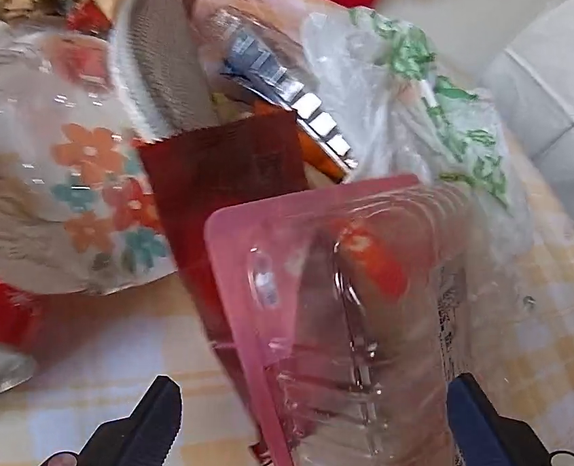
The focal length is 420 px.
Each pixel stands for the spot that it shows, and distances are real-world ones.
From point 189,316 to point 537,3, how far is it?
2.598ft

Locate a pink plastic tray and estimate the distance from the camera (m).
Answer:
[348,346], 0.103 m

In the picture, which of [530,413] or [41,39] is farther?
[530,413]

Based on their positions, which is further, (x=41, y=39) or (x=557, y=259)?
(x=557, y=259)

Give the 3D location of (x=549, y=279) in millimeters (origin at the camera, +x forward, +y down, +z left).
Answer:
(364, 43, -267)

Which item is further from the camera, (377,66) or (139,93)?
(377,66)

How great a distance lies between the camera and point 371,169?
0.588 ft

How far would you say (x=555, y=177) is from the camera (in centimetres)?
69.6

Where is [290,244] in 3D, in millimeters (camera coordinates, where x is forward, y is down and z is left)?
(111, 3, -1)

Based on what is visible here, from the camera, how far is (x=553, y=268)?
1.263 ft

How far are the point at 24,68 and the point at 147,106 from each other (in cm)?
8.2

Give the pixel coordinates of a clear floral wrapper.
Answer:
[56, 197]

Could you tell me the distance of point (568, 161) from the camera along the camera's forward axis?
66.8 centimetres

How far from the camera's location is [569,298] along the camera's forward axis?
36.6 centimetres

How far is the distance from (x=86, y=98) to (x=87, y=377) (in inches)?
4.62

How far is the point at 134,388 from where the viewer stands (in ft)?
0.478

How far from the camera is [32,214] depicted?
120 mm

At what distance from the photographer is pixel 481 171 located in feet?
0.713

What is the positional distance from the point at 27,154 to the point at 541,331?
374mm
